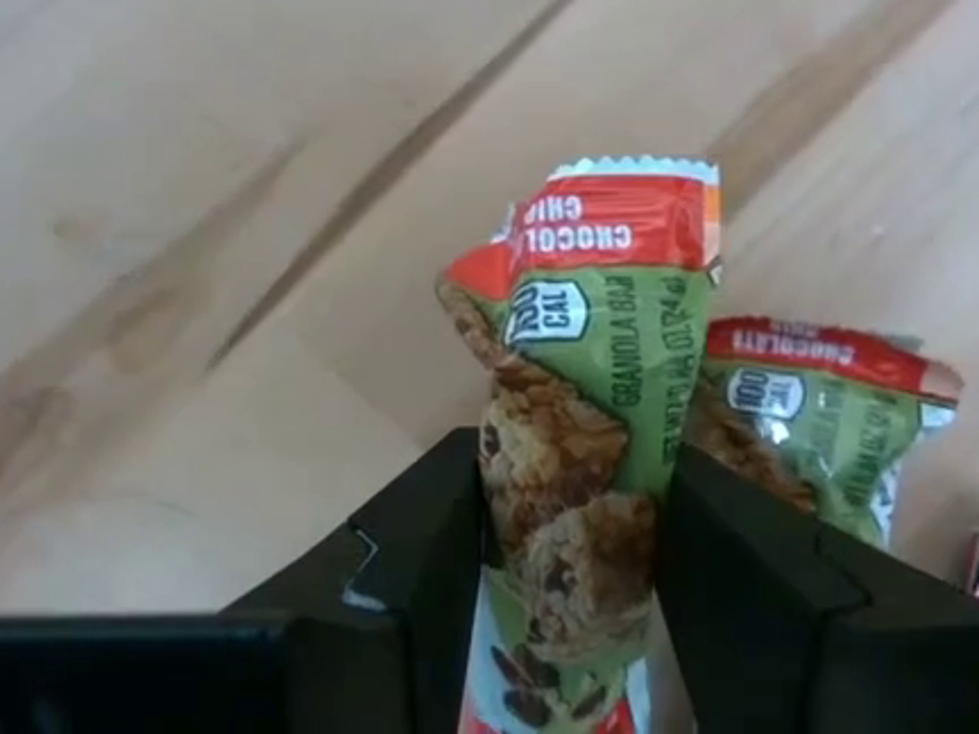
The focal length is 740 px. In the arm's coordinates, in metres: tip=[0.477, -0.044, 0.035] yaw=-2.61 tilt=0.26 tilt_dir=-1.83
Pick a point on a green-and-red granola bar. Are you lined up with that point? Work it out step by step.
Green-and-red granola bar: at (585, 404)
Spot straight below the gripper: (563, 461)
Gap right in the picture ≈ -0.004 m
Gap up in the picture ≈ 0.015 m
Picture right, in the arm's axes = (cos(yaw), sin(yaw)) = (cos(-2.61), sin(-2.61)) = (-0.862, -0.507)
Picture up, in the arm's axes = (-sin(yaw), cos(yaw)) = (0.507, -0.862)
Move = gap right · picture right + gap up · picture up = -0.004 · (-0.862, -0.507) + 0.015 · (0.507, -0.862) = (0.011, -0.011) m
New position = tip + move = (0.477, -0.044) + (0.011, -0.011) = (0.488, -0.055) m
Distance to move = √(0.011² + (-0.011)²) = 0.016 m
Lined up (within 0.02 m)? 0.016 < 0.02, so yes
